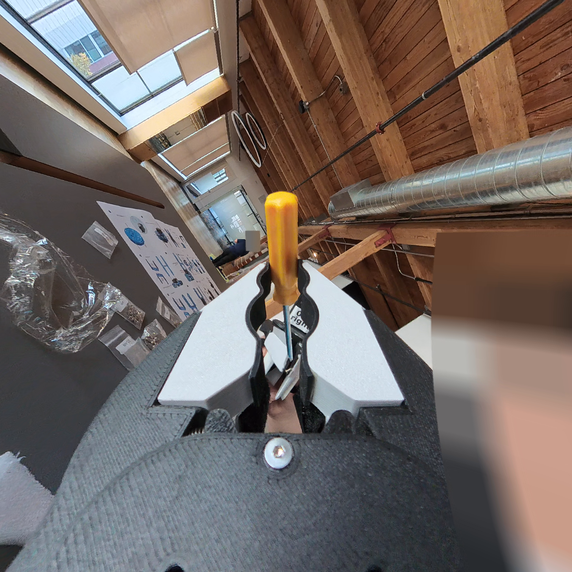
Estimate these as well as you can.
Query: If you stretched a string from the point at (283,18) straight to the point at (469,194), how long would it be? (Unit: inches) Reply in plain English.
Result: As the crow flies, the point at (283,18) to the point at (469,194) is 147.2 in.
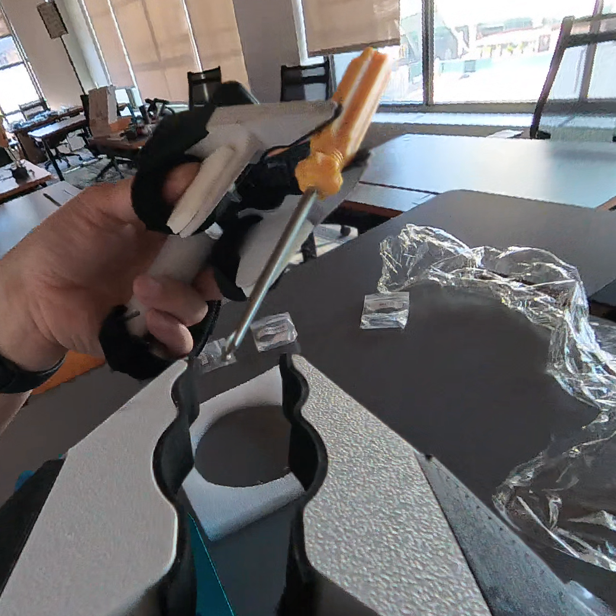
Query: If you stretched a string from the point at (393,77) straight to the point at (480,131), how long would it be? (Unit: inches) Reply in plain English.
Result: As the crow flies, the point at (393,77) to the point at (480,131) is 48.3 in.
